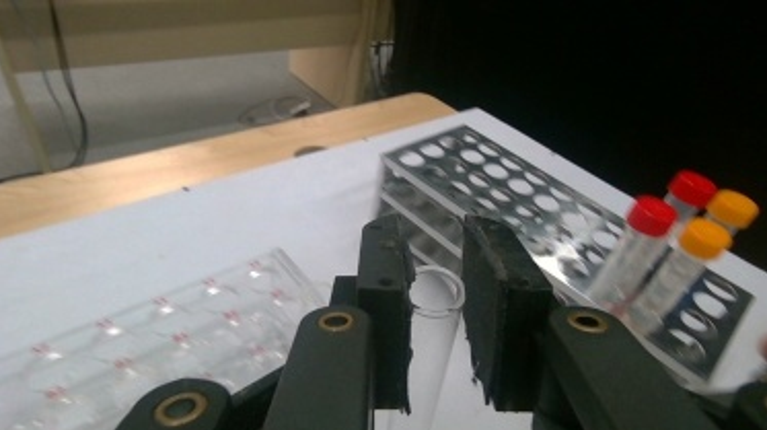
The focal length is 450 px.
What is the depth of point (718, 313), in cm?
26.0
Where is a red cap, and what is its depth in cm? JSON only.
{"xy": [689, 188], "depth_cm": 24.6}
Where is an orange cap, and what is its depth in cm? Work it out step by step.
Pixel: (706, 239)
Edge pixels: (698, 255), (714, 222)
Apparent size = √((714 - 698)² + (255 - 222)²) = 37 px
Physical size ≈ 1.9 cm
Depth = focal length · physical size / apparent size = 450 · 1.9 / 37 = 23.1 cm
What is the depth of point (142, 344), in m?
0.192
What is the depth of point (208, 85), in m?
2.031
